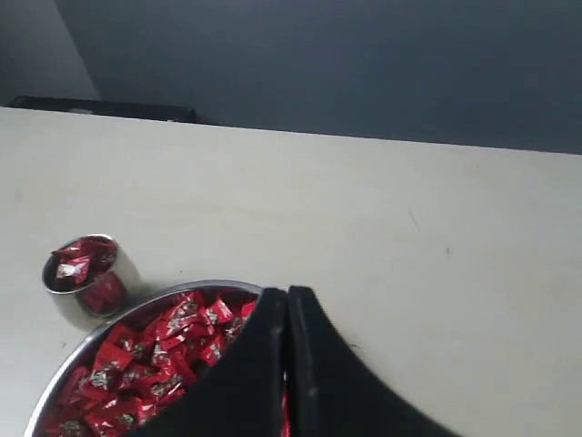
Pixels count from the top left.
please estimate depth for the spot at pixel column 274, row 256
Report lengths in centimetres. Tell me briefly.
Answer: The spot at pixel column 274, row 256 sits about 47.7 cm away.
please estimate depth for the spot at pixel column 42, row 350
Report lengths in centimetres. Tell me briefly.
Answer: The spot at pixel column 42, row 350 sits about 43.0 cm away.
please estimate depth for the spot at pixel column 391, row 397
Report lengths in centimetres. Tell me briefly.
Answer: The spot at pixel column 391, row 397 sits about 7.0 cm away.
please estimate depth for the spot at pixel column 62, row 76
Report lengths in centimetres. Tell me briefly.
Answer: The spot at pixel column 62, row 76 sits about 107.8 cm away.
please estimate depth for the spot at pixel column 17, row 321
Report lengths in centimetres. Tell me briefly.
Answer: The spot at pixel column 17, row 321 sits about 45.9 cm away.
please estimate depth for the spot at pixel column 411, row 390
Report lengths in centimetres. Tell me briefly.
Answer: The spot at pixel column 411, row 390 sits about 35.9 cm away.
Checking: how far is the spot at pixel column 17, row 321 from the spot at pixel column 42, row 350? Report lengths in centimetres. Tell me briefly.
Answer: My estimate is 5.3 cm.
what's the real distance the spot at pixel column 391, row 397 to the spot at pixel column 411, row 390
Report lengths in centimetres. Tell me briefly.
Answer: approx 32.4 cm
